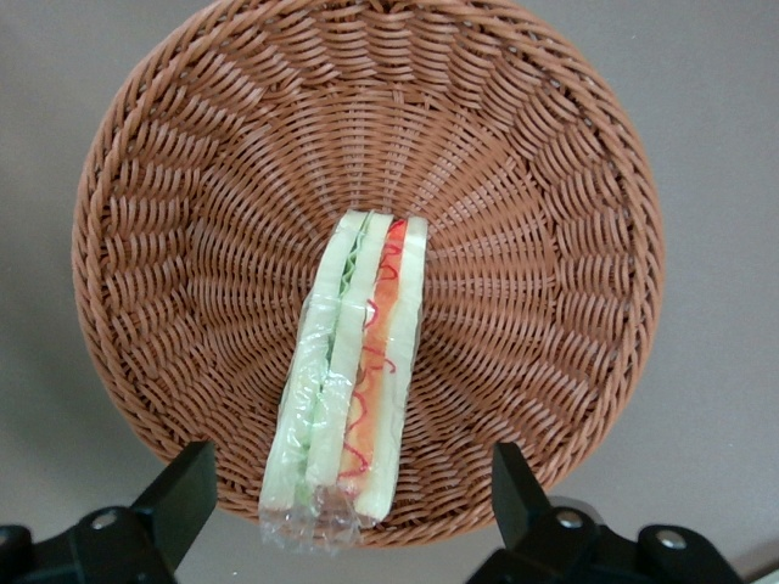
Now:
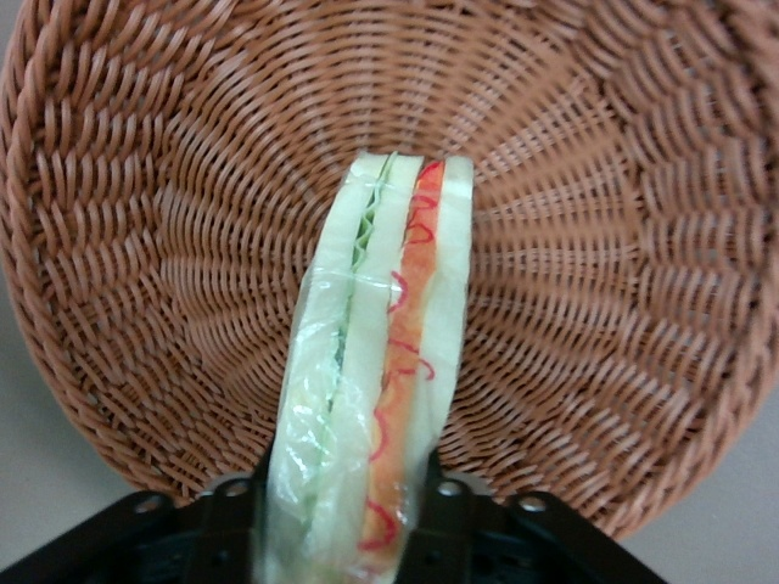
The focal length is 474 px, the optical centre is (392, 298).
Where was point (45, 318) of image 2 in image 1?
[105, 322]
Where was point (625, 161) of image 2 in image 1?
[544, 217]
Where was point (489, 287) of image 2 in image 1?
[447, 306]
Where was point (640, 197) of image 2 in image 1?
[556, 243]
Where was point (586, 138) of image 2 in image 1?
[517, 199]
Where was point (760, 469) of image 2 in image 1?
[648, 448]
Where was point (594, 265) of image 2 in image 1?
[524, 291]
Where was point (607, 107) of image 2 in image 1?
[532, 179]
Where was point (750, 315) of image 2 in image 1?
[623, 327]
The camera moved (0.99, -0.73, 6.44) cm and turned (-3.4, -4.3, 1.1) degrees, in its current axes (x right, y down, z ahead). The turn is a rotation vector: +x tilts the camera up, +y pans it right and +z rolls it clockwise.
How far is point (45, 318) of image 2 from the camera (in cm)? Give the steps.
In image 1: (105, 322)
Lens distortion: small
Corrected for the turn = (105, 322) rotated by (3.4, 4.3, -1.1) degrees = (152, 298)
Disparity in x = 152 − 45 = 107 px
Pixels from centre = 152 − 392 = -240 px
Depth = (focal length × move right − pixels from centre × move ahead) / disparity = (474 × 0.99 − (-240) × 6.44) / 107 = (469.26 − (-1545.6)) / 107 = 2014.86 / 107 = 18.8 cm
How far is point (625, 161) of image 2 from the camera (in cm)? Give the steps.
In image 1: (544, 217)
Lens distortion: small
Corrected for the turn = (544, 217) rotated by (3.4, 4.3, -1.1) degrees = (585, 182)
Disparity in x = 585 − 625 = -40 px
Pixels from centre = 585 − 392 = 193 px
Depth = (focal length × move right − pixels from centre × move ahead) / disparity = (474 × 0.99 − 193 × 6.44) / (-40) = (469.26 − 1242.92) / (-40) = -773.66 / (-40) = 19.3 cm
